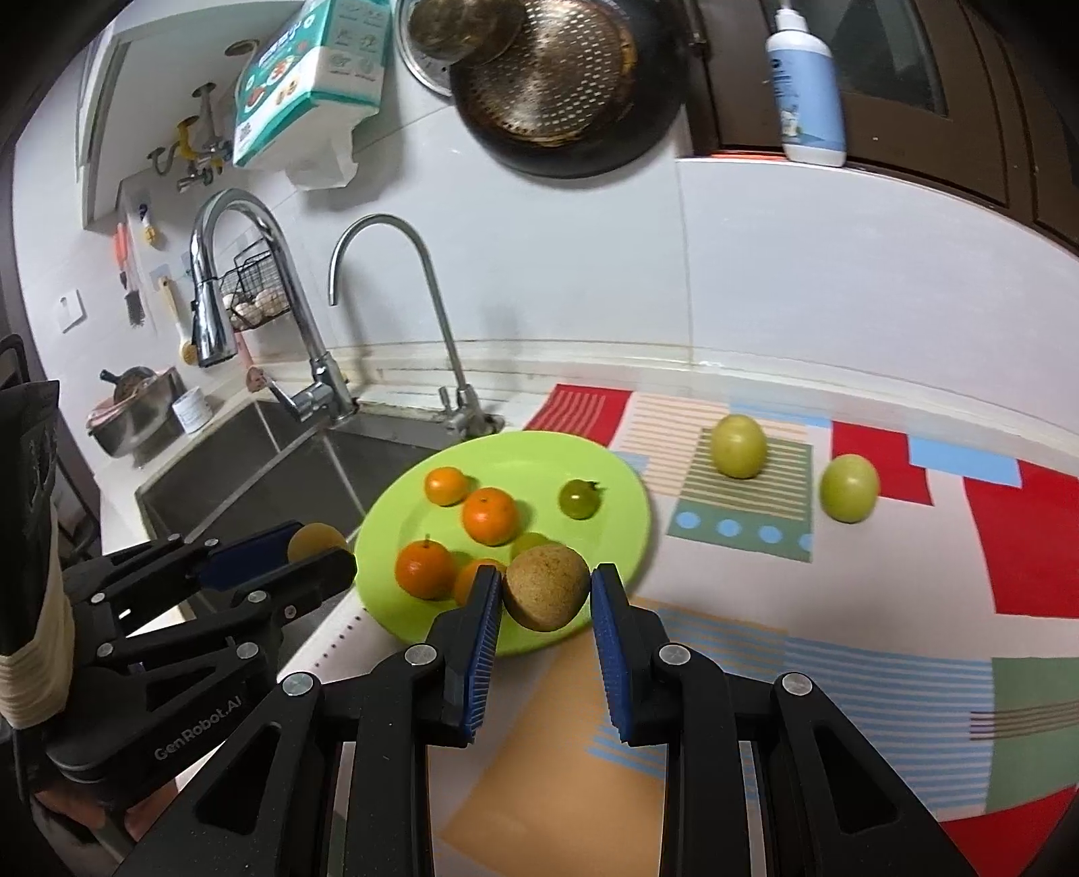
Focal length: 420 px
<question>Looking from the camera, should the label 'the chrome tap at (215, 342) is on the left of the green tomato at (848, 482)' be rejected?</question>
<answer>no</answer>
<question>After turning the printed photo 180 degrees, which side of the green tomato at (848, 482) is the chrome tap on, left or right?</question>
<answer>right</answer>
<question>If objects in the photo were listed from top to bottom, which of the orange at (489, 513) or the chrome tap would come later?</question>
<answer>the orange</answer>
